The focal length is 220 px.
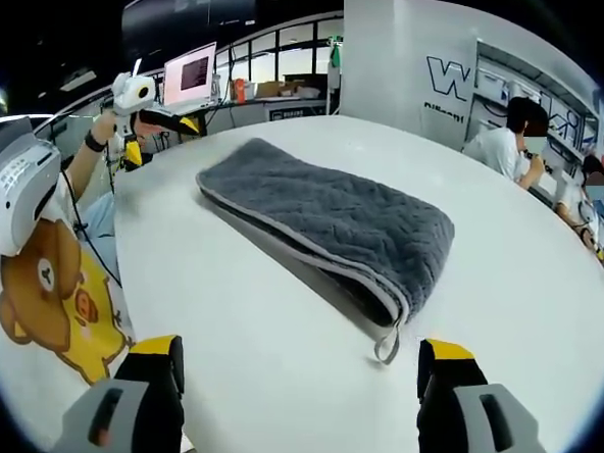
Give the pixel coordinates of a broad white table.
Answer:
(545, 284)

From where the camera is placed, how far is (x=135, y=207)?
1.049 feet

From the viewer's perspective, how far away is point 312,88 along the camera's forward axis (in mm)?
2333

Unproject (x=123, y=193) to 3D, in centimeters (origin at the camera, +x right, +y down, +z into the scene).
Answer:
(-41.7, -8.5, 37.4)

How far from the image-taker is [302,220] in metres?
0.22

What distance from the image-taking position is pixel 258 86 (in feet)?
8.26

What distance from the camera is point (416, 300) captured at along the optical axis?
146mm

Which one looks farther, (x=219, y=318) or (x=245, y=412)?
(x=219, y=318)

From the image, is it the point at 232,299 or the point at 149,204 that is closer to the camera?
the point at 232,299

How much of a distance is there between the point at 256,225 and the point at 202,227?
8.8 centimetres

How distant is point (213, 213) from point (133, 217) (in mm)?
167

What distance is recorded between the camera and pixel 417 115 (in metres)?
2.02

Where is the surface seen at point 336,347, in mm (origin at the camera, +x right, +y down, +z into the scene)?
(27, 96, 151)

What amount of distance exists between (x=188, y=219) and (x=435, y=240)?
12.61 inches

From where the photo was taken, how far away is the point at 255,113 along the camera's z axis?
1966 mm

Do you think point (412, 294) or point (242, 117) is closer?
point (412, 294)

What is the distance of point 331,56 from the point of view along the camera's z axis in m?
1.90

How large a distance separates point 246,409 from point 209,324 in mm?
81
